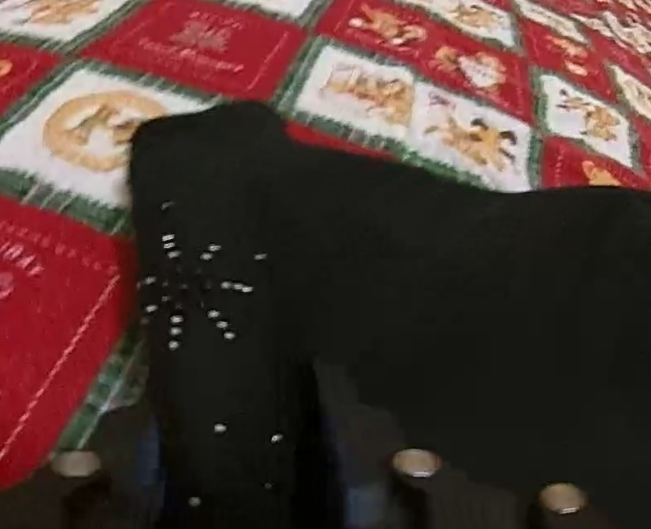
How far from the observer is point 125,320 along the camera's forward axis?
142 mm

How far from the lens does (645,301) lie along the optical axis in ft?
0.535

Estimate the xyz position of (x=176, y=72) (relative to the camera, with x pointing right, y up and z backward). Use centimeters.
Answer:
(-7.1, 9.4, -22.5)

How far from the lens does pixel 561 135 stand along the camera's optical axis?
0.958ft

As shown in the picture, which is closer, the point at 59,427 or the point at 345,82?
the point at 59,427

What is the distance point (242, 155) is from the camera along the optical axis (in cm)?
14.9

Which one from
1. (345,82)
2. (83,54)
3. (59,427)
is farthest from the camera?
(345,82)

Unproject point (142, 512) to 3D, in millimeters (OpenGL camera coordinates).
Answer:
(-29, -42, -72)

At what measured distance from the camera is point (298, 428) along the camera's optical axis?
0.109m

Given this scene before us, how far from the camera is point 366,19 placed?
1.041ft

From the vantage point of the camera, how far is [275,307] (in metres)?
0.127

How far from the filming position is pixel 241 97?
0.225 meters

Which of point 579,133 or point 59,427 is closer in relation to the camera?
point 59,427

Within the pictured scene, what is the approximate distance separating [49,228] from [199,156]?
60mm

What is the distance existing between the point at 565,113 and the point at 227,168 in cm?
27.2

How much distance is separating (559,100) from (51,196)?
0.329m

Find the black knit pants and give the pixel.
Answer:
(459,305)

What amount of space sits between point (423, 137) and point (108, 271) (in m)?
0.167
